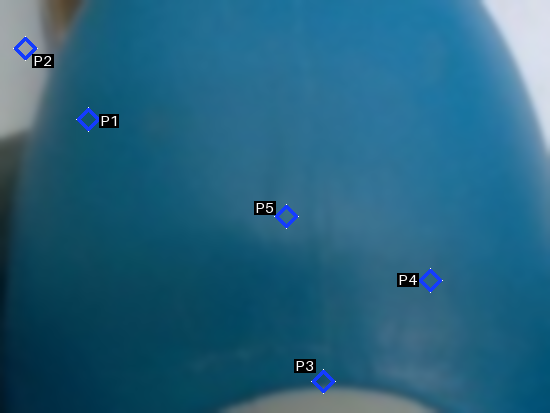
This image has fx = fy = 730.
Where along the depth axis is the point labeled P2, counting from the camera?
The point labeled P2 appears at a camera distance of 38.6 centimeters.
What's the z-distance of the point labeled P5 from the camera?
Seen from the camera, the point labeled P5 lies at a depth of 6.8 centimeters.
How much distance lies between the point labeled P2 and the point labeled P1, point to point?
The point labeled P2 and the point labeled P1 sit about 34.3 centimeters from each other.
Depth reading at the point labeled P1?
The point labeled P1 has a depth from the camera of 7.4 centimeters.
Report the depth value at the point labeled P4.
The point labeled P4 sits 6.9 centimeters from the camera.
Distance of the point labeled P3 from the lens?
The z-distance from the camera to the point labeled P3 is 6.4 centimeters.
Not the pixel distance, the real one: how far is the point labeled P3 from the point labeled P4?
The 3D distance between the point labeled P3 and the point labeled P4 comes to 1.4 centimeters.
